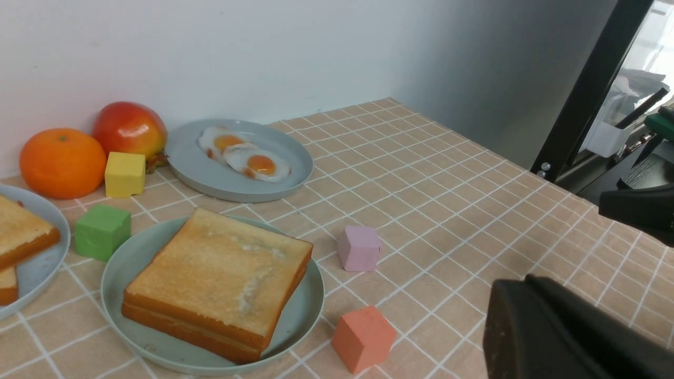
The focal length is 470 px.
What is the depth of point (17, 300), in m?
0.354
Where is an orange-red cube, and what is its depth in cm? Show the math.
Pixel: (363, 338)
Opposite edges: (338, 355), (387, 321)
Apparent size = sqrt((387 - 338)**2 + (355 - 321)**2) = 60 px
Actual size ~ 5.0 cm
Distance from the camera = focal length * actual size / apparent size = 470 * 5.0 / 60 = 39.2 cm
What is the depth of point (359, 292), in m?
0.476
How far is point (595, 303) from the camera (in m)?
0.551
